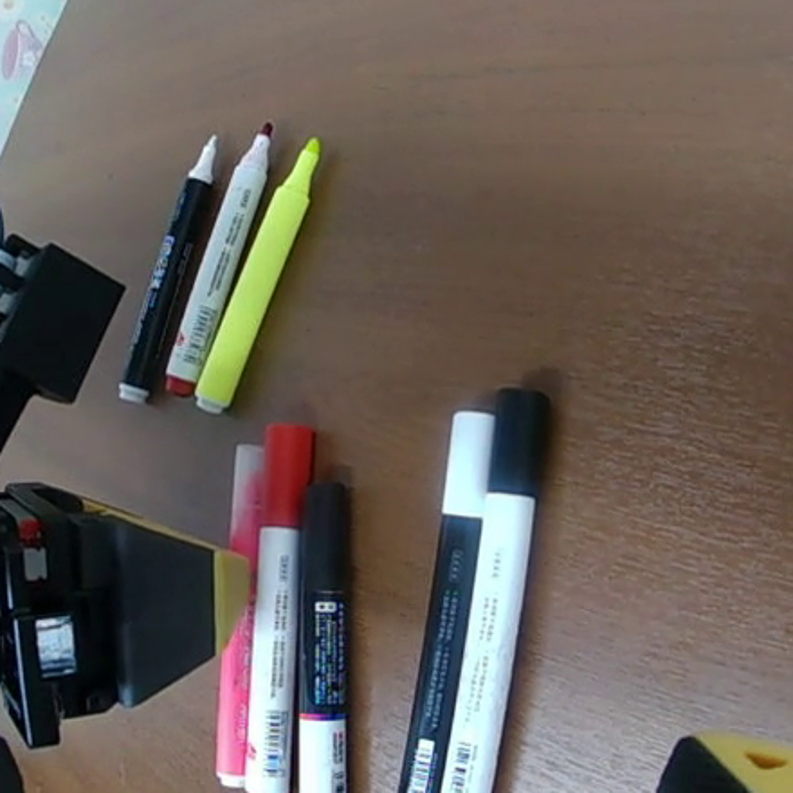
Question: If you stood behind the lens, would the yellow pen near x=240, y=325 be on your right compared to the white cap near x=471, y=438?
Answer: no

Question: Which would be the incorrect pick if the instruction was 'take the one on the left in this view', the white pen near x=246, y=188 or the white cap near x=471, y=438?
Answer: the white cap

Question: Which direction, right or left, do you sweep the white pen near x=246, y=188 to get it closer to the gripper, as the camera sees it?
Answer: right

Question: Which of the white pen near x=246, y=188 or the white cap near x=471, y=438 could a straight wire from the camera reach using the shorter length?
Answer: the white cap

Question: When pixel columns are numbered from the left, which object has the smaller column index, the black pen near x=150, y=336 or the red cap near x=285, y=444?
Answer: the black pen

